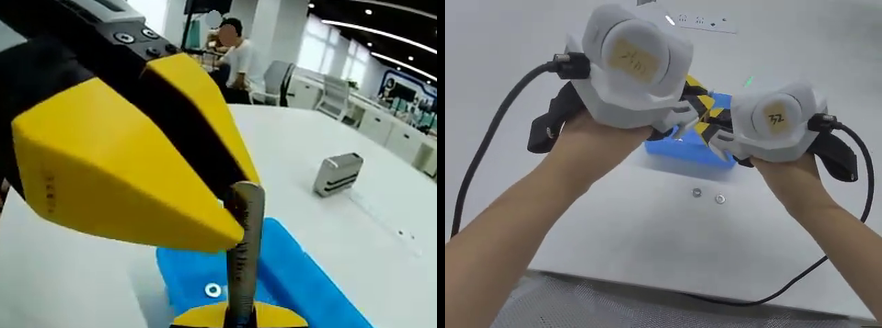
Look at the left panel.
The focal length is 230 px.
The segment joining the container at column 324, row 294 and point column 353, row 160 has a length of 0.29 m.
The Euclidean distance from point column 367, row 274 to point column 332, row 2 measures 4.80 m.
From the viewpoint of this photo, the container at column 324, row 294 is 0.16 m away.
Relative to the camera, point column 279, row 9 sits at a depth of 2.94 m.
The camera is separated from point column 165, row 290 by 0.19 m.
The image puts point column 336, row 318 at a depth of 0.14 m.
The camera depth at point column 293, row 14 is 3.10 m.
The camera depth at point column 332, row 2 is 3.21 m.
